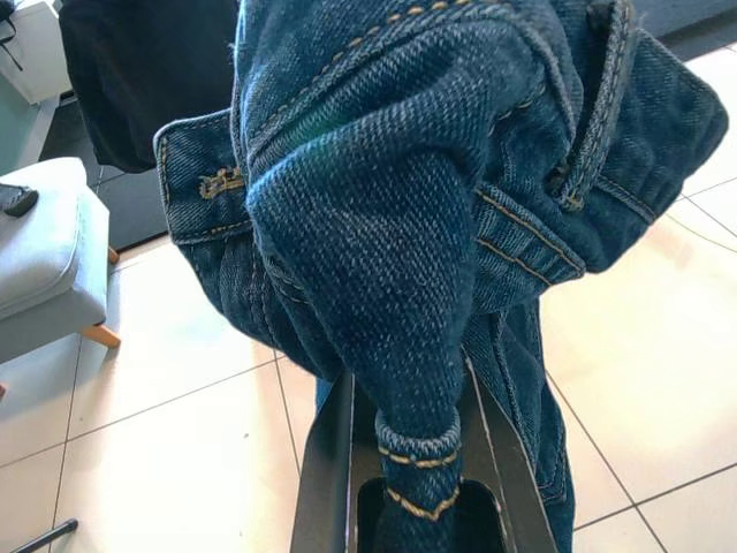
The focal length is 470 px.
depth from camera for the spot at 50,507
Answer:
100.1 cm.
Depth estimate for the spot at 68,408, please.
Answer:
115.0 cm.
the depth at the spot at 384,438?
Answer:
6.4 cm.
For this image, determine the depth of the spot at 349,227.
Answer:
6.1 cm.
